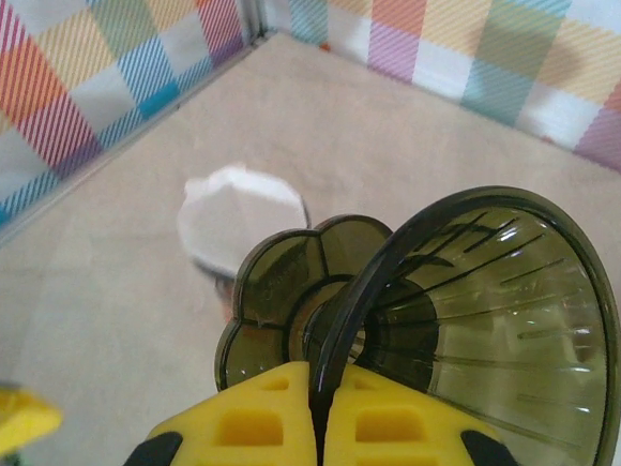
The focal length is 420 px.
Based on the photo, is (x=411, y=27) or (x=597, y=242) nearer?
(x=597, y=242)

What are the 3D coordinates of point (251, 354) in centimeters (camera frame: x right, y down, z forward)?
(-2.1, 4.2, 14.7)

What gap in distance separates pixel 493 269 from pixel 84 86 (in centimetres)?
66.6

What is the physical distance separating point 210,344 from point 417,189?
33.2cm

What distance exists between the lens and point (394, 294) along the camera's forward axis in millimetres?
153

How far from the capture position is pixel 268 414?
2.78 inches

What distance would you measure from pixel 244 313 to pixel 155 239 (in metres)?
0.44

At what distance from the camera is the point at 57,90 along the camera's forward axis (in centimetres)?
59.3

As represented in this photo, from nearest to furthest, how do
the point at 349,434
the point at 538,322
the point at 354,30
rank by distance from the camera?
the point at 349,434
the point at 538,322
the point at 354,30

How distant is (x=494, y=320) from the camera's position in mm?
150

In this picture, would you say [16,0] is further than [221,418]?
Yes

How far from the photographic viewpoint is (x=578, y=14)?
0.48 metres

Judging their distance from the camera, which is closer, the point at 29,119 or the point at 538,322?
the point at 538,322

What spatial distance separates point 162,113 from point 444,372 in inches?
28.05

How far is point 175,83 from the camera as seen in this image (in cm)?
75.7

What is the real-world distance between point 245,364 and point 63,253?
502 mm

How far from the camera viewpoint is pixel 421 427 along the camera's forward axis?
2.58 inches

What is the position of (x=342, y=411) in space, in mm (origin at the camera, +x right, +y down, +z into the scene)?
(5, 30, 70)

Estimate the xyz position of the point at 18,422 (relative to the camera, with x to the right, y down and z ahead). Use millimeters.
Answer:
(-201, 131, 287)

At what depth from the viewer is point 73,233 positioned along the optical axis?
0.56 meters

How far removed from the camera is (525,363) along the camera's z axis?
0.15 metres

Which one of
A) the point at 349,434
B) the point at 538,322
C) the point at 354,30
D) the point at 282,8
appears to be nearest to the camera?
the point at 349,434

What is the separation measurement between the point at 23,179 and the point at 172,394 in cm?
42.0
